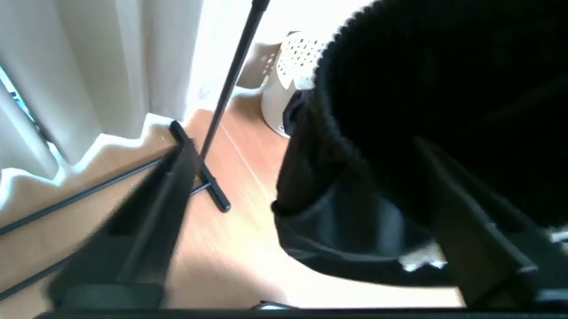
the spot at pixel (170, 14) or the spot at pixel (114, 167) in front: The spot at pixel (170, 14)
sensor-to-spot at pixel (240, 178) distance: 45 inches
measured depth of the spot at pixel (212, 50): 37 inches
